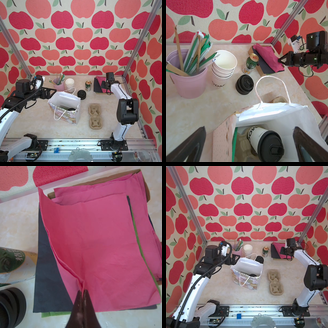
Relative to the gripper, the takeout coffee located at 266,141 is on the right.
In the gripper frame, the vertical correction needed to align with the takeout coffee located at 266,141 is 19.1 centimeters down.
Only counting the approach direction, the takeout coffee located at 266,141 is forward of the fingertip plane by 10.3 centimeters.
